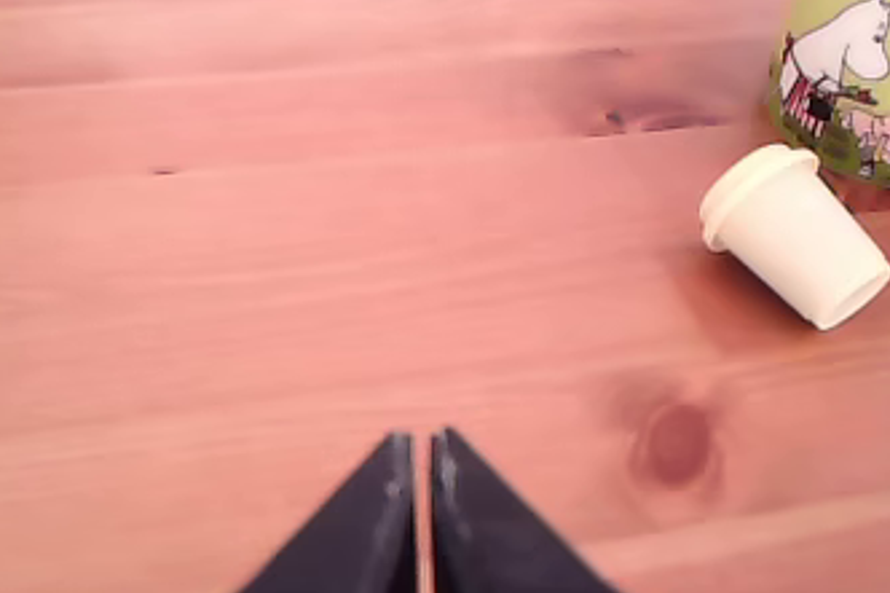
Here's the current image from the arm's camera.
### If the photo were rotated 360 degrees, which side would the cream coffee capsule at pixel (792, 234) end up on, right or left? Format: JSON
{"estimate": "right"}

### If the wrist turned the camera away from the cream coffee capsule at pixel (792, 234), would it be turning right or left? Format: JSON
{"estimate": "left"}

